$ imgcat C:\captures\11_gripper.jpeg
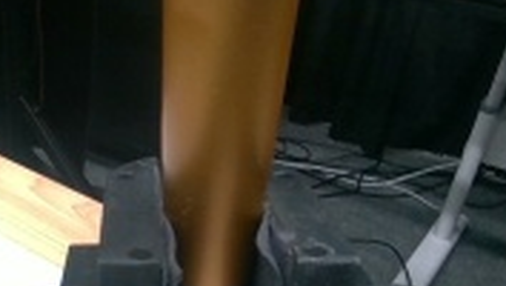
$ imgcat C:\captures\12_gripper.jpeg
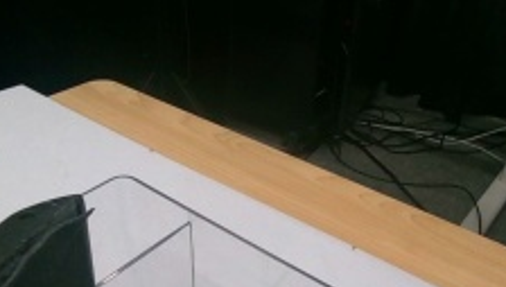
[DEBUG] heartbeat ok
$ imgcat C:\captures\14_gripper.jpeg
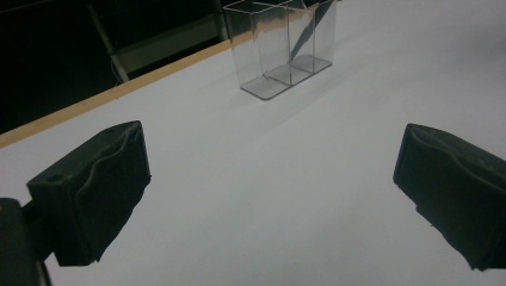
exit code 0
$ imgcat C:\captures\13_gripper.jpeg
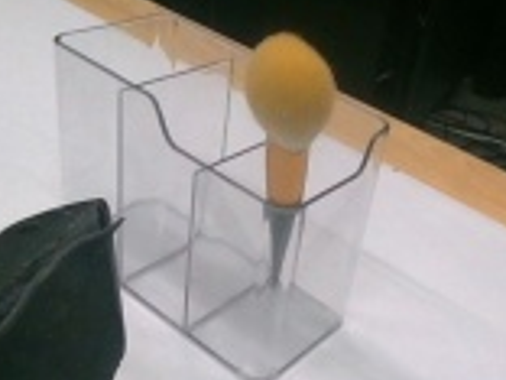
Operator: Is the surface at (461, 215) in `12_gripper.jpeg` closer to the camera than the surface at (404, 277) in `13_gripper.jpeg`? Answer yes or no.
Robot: no
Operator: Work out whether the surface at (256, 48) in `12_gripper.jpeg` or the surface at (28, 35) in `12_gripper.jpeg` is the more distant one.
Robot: surface at (256, 48) in `12_gripper.jpeg`
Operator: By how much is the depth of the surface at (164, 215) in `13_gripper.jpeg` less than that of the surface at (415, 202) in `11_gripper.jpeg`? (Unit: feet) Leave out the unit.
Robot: 5.3
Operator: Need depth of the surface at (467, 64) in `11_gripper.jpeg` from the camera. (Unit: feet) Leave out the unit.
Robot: 6.4
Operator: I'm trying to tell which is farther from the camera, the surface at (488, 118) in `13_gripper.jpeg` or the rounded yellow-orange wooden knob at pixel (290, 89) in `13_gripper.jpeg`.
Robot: surface at (488, 118) in `13_gripper.jpeg`
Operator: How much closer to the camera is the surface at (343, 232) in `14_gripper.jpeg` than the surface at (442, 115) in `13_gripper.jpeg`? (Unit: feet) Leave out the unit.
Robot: 6.2
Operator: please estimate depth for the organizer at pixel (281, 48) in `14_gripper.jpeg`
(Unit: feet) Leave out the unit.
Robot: 1.0
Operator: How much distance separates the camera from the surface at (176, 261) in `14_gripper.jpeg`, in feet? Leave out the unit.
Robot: 0.6
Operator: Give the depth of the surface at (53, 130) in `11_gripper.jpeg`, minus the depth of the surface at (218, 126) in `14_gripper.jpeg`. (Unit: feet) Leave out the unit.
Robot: 4.4
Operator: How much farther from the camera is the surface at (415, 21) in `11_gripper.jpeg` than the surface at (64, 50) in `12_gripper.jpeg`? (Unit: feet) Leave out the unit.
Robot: 2.2
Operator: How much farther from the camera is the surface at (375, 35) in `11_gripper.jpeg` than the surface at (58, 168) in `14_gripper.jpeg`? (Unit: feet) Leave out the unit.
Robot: 6.3
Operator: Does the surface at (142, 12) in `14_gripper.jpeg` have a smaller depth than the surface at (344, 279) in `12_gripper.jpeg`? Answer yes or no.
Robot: no
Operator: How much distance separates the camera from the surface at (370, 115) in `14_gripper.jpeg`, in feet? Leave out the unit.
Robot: 0.9
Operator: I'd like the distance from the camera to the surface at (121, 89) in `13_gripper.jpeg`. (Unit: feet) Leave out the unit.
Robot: 0.9
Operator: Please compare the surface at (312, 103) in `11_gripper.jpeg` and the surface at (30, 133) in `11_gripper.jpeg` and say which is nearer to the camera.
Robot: surface at (30, 133) in `11_gripper.jpeg`
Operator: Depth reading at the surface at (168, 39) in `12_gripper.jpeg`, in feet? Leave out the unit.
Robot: 4.7
